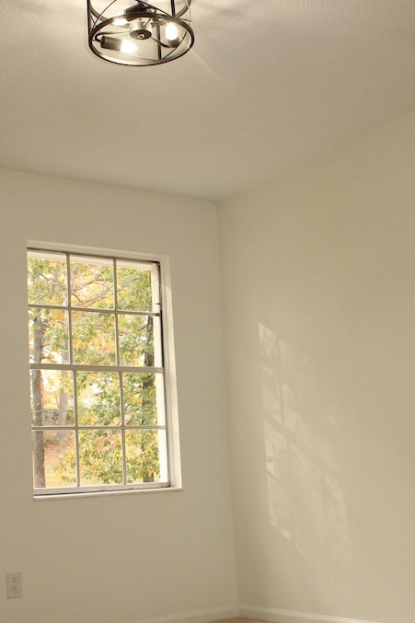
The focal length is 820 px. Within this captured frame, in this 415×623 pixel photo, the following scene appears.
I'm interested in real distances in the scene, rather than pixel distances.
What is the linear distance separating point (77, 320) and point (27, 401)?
599mm

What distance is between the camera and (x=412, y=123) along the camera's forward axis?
3998mm

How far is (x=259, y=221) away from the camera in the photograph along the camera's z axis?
4888mm

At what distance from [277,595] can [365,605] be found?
2.20 ft

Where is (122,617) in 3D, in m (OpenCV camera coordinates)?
(-0.46, 1.65, 4.36)

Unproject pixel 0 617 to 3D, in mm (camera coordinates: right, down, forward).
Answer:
(-1020, 1504, 3984)

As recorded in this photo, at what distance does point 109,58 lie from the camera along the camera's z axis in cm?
287

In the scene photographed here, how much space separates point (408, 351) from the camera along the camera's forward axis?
3.93m

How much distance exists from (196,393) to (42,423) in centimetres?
97

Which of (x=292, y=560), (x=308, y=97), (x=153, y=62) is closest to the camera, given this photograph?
(x=153, y=62)

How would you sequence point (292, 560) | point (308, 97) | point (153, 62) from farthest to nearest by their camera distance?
point (292, 560), point (308, 97), point (153, 62)

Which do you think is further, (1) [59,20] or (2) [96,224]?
(2) [96,224]

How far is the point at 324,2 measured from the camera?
118 inches

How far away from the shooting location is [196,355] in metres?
4.97

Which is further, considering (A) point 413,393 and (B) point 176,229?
(B) point 176,229

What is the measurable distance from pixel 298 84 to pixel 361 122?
0.59 m

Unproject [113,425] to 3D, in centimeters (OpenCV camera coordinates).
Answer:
(-53, 65, 464)

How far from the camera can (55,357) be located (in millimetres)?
4545

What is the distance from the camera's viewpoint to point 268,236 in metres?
4.82

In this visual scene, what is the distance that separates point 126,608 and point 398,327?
2099mm

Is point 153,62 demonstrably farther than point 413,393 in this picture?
No

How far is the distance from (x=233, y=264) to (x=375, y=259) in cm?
116

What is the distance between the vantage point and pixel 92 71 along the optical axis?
343cm
